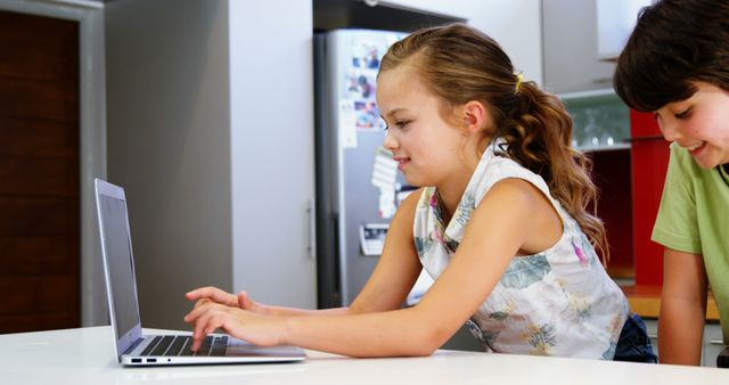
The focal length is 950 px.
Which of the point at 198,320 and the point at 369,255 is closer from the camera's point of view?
the point at 198,320

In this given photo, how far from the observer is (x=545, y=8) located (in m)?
4.00

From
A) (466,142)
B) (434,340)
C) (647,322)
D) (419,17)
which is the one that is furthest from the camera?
(419,17)

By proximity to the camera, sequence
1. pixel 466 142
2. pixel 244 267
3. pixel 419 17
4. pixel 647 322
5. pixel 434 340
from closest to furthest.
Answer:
pixel 434 340, pixel 466 142, pixel 647 322, pixel 244 267, pixel 419 17

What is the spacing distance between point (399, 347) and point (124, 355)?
0.35 m

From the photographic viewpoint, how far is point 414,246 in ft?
5.22

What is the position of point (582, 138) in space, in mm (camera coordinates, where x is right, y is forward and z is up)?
(924, 4008, 229)

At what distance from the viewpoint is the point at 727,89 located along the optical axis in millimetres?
1231

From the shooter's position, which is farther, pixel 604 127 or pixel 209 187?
pixel 604 127

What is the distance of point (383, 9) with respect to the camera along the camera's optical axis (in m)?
3.60

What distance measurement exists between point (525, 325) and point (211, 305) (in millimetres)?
464

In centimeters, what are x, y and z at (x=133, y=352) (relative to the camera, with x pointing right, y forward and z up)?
(-30, 122, -21)

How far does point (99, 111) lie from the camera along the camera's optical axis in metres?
3.50

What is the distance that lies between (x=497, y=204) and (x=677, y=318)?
402 millimetres

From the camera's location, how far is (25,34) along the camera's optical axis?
10.8 feet

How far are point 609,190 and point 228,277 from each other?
6.56 ft

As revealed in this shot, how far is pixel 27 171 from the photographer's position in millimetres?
3287

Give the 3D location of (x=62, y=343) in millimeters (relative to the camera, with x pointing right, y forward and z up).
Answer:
(-475, 1484, -237)

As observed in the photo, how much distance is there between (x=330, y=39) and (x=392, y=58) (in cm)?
182

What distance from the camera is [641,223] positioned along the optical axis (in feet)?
8.71

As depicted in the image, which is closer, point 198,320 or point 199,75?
point 198,320

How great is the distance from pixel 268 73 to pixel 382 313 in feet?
6.67

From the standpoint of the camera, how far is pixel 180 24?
10.6 feet
